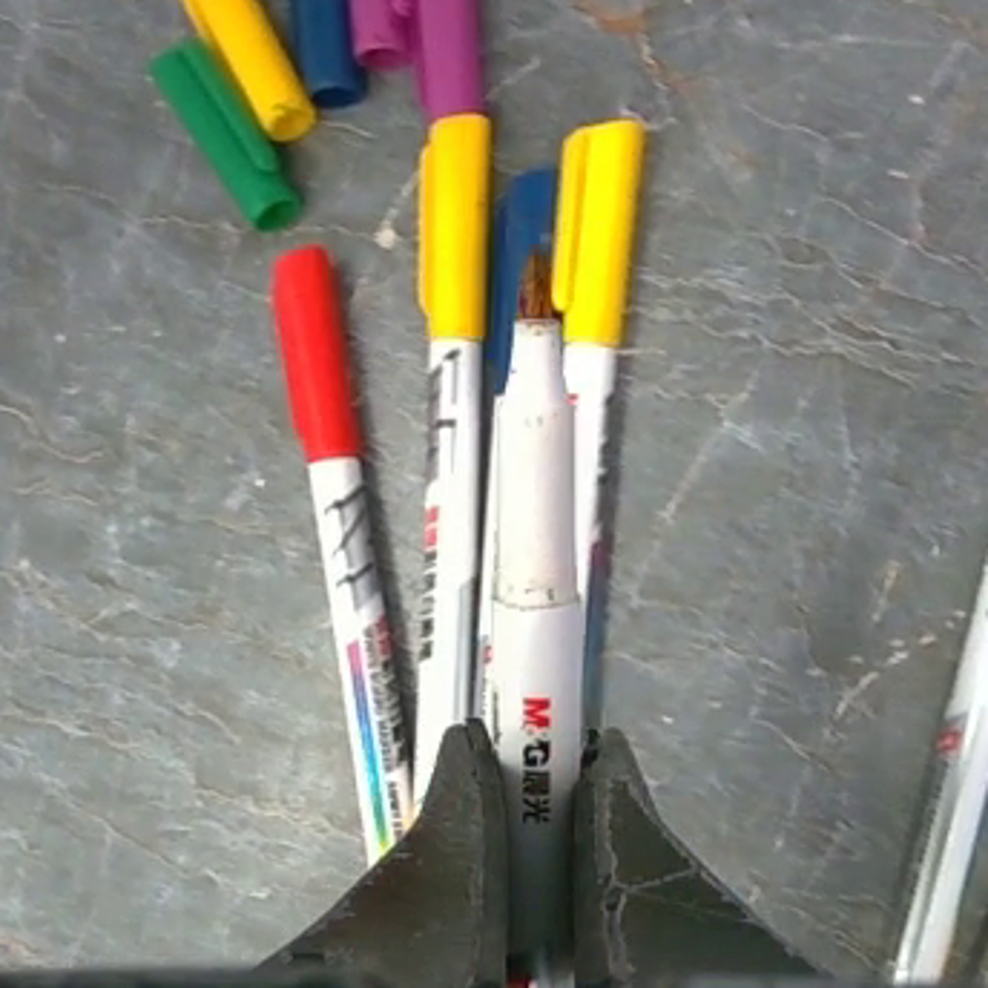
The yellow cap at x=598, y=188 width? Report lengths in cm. Around 1.4 cm, I'd say.
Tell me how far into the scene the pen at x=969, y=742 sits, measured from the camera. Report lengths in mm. It's roughly 193 mm from the lens.
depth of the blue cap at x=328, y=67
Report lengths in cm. It's roughly 21.4 cm from the lens.
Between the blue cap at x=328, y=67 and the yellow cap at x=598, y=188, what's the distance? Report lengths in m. Approximately 0.060 m.
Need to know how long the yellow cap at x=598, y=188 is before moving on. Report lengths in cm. My estimate is 3.8 cm.
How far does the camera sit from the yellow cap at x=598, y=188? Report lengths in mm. Roughly 202 mm from the viewpoint.
